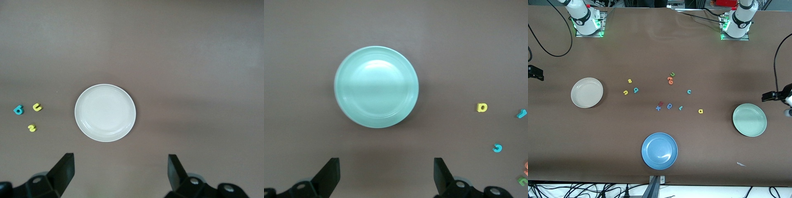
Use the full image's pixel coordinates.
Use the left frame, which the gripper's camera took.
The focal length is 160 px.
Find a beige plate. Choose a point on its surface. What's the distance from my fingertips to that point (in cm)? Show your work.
Where the fingertips would meet: at (122, 157), depth ~ 16.4 cm
Beige plate: at (105, 113), depth ~ 54.2 cm
Ahead = object depth - fingertip depth = 54.2 - 16.4 = 37.8 cm
Right of the fingertips ~ -8.4 cm
Down from the fingertips ~ -1.4 cm
Distance = sqrt(ahead**2 + right**2 + down**2) = sqrt(37.8**2 + (-8.4)**2 + (-1.4)**2) = 38.7 cm
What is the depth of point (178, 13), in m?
0.475
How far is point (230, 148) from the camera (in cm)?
58.1
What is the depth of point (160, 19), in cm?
47.8
